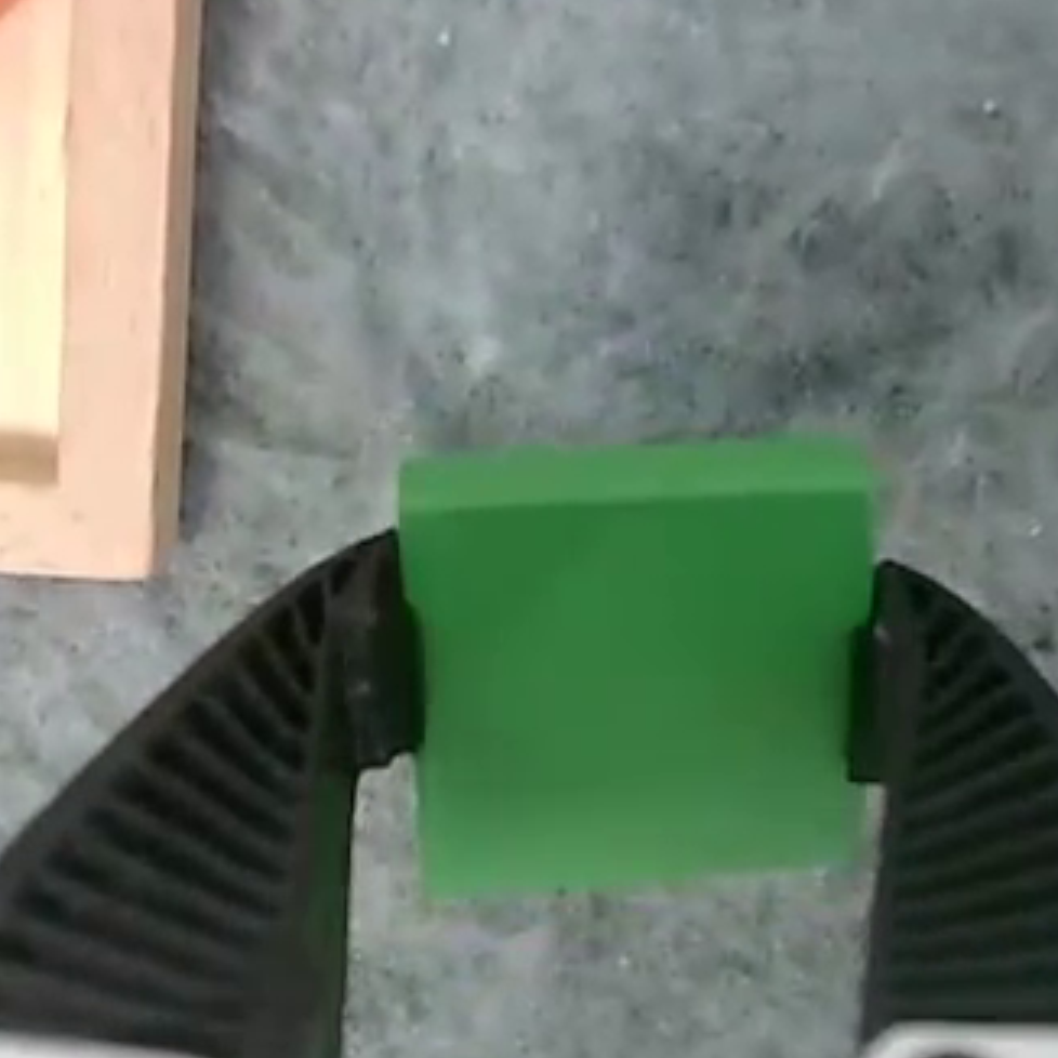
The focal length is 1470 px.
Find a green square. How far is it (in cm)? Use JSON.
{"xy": [640, 611], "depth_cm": 12.4}
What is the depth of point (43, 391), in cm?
15.5
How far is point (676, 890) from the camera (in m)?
0.168
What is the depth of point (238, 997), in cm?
8.2
